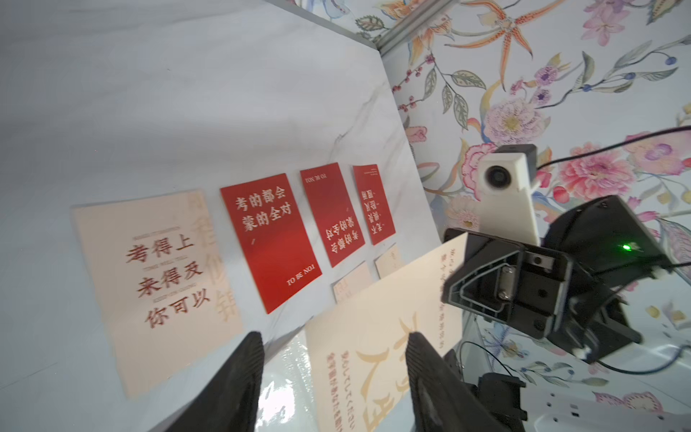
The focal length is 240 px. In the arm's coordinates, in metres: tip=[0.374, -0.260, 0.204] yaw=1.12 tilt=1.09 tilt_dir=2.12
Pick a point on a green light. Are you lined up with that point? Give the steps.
Green light: pixel (625, 246)
Going straight down, the gripper lands at: (191, 327)
Offset right in the picture ≈ 0.241 m
Offset up in the picture ≈ 0.061 m
Picture right, in the arm's axes = (cos(yaw), sin(yaw)) = (cos(1.12), sin(1.12)) = (0.436, 0.900)
Picture up, in the arm's axes = (-sin(yaw), cos(yaw)) = (-0.900, 0.436)
Move = offset right × picture right + offset up × picture up = 0.241 × (0.436, 0.900) + 0.061 × (-0.900, 0.436) = (0.050, 0.243) m
Target = tip + move = (0.374, -0.260) + (0.050, 0.243) = (0.424, -0.017) m
Distance to move = √(0.050² + 0.243²) = 0.248 m
Lined up (within 0.02 m)? 0.248 ≥ 0.02, so no
